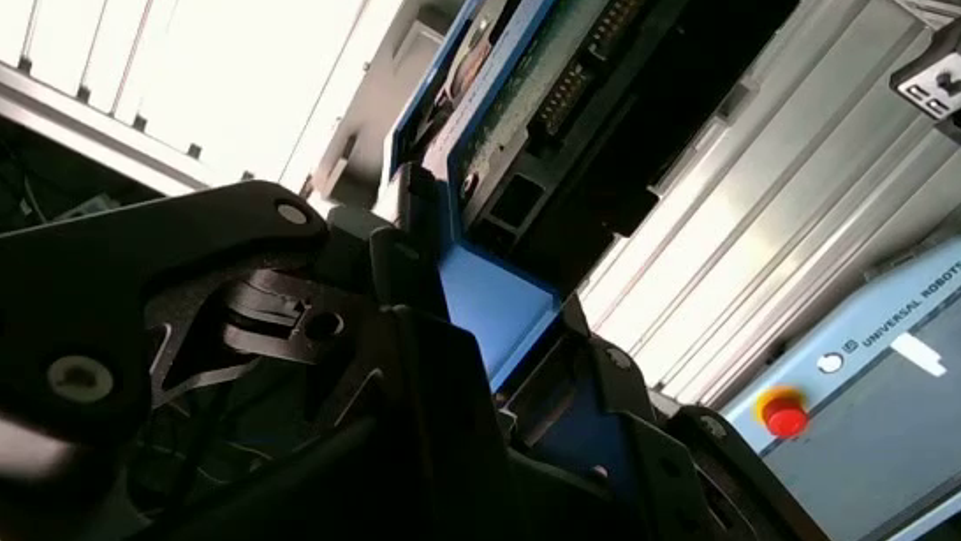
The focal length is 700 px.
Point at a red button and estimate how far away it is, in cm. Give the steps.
Location: (784, 416)
Opposite edges: (776, 398), (794, 436)
Size in the image = sqrt((794 - 776)**2 + (436 - 398)**2) = 42 px
Physical size ~ 3.0 cm
Distance from the camera = focal length * physical size / size in the image = 700 * 3.0 / 42 = 50.0 cm
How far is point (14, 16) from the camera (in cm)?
43.3
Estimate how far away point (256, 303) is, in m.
0.106
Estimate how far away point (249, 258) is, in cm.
9.8
